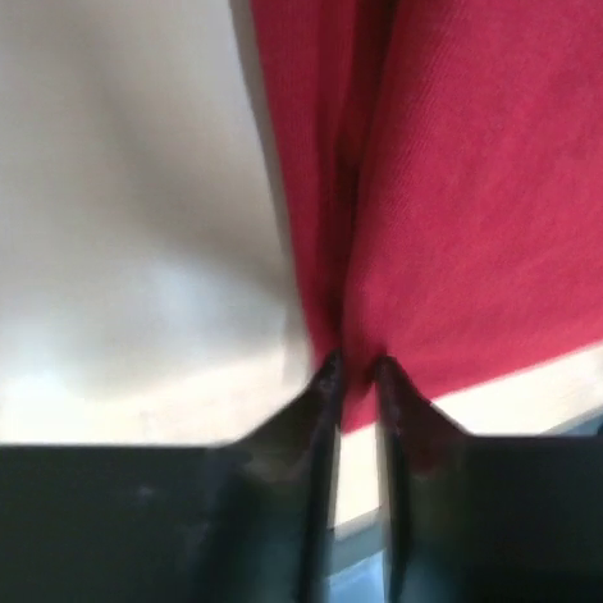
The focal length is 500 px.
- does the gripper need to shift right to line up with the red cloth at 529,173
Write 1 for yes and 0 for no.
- 1
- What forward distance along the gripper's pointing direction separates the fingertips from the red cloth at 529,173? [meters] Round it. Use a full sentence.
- Looking down the gripper's axis, the fingertips are behind the red cloth at 529,173 by 0.02 m.
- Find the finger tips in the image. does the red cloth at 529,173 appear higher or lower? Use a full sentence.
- The red cloth at 529,173 is higher in the image.
